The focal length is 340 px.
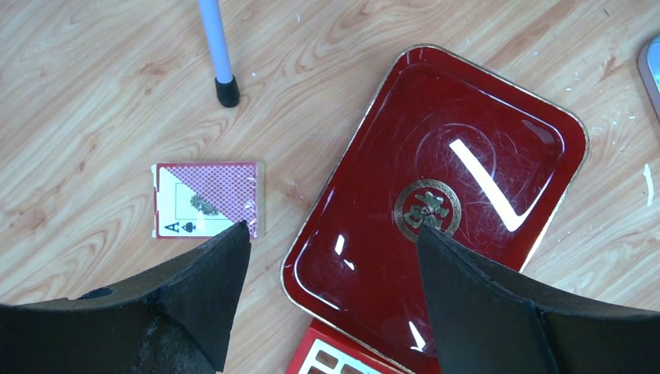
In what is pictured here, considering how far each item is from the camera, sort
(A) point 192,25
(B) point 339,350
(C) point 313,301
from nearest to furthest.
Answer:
(B) point 339,350
(C) point 313,301
(A) point 192,25

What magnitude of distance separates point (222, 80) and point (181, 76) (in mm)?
63

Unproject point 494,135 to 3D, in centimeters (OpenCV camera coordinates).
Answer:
(13.2, -4.5, 27.9)

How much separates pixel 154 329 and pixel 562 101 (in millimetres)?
325

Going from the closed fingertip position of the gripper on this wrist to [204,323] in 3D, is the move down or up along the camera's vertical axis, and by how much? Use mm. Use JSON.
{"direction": "down", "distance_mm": 21}

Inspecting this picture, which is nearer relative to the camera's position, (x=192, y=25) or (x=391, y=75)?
(x=391, y=75)

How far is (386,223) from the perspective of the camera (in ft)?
0.943

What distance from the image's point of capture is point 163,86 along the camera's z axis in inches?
12.29

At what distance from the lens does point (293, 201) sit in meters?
0.298

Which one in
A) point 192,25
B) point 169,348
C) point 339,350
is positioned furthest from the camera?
point 192,25

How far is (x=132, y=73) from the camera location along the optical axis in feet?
1.035

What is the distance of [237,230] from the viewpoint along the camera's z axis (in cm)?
12.9

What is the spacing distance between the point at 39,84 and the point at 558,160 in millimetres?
480

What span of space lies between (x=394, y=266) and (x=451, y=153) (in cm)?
10.7

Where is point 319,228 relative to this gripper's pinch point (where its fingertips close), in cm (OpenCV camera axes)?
(-1.3, 1.6, 14.4)

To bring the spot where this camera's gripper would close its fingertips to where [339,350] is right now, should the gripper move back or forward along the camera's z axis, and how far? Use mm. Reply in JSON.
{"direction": "forward", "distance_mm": 108}

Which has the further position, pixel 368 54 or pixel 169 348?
pixel 368 54

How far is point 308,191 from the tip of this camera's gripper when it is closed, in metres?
0.150

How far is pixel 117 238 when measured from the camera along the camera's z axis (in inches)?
12.31

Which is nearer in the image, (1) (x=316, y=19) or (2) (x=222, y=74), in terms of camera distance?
(2) (x=222, y=74)

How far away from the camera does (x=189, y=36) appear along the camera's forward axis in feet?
1.020

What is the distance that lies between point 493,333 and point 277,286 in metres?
0.242

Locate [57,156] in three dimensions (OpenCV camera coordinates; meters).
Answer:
(-0.269, -0.033, 0.321)

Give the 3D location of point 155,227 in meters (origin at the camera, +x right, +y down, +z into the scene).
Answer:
(-0.155, 0.032, 0.287)

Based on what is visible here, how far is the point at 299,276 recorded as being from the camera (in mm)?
295

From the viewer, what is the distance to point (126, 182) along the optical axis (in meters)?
0.313

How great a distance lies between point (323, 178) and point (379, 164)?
0.050 meters
